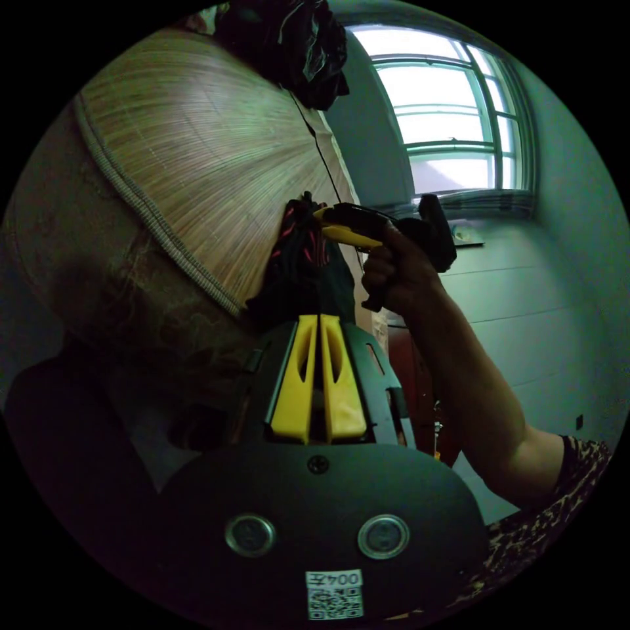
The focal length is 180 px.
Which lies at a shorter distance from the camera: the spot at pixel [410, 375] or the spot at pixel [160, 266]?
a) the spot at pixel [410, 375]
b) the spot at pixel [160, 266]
b)
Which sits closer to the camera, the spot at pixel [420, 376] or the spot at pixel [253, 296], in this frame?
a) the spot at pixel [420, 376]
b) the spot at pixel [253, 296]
b)
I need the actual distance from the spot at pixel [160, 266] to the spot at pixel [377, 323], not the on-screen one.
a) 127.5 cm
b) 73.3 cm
a)
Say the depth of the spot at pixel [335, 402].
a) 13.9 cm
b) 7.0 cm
b)
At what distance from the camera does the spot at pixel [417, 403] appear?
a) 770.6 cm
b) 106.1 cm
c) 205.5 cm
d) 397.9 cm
b)
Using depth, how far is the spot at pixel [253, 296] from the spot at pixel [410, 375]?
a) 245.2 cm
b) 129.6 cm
b)
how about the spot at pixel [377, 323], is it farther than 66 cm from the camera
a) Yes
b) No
a)
